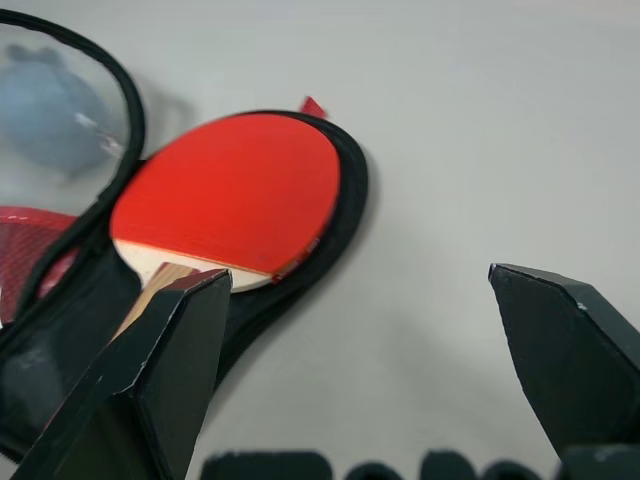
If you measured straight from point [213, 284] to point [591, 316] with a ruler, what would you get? Approx. 7.5 cm.
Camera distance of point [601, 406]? Approx. 6.4 cm.
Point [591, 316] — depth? Approx. 6.7 cm.
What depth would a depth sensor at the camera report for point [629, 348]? Approx. 6.1 cm.
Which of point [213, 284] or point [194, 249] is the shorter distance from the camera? Point [213, 284].
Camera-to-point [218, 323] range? Approx. 9.3 cm.
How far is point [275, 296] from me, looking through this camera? Approx. 21.1 cm.
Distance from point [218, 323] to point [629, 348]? Approx. 8.0 cm.
